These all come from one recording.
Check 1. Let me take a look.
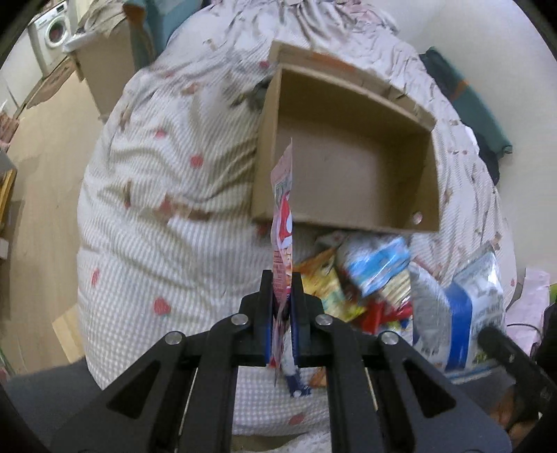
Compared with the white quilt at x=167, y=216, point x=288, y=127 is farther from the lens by 8.1cm.
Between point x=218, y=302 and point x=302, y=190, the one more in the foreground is point x=218, y=302.
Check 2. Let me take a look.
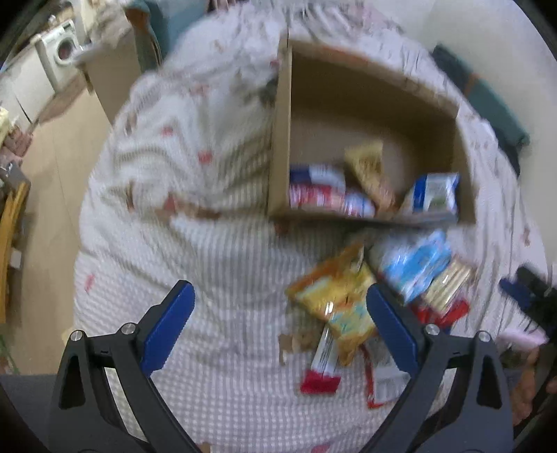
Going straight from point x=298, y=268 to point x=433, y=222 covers 15.6cm.
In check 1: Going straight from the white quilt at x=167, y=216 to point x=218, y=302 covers 12.0cm.
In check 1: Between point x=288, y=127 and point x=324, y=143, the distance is 6.3cm.
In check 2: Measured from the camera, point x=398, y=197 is 28.7cm away.
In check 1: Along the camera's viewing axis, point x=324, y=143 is 33.1cm out.
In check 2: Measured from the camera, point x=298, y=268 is 21.6cm away.
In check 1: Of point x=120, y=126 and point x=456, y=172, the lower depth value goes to point x=120, y=126.
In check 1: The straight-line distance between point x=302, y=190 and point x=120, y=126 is 35.4cm.
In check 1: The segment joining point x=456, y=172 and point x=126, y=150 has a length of 80.8cm.
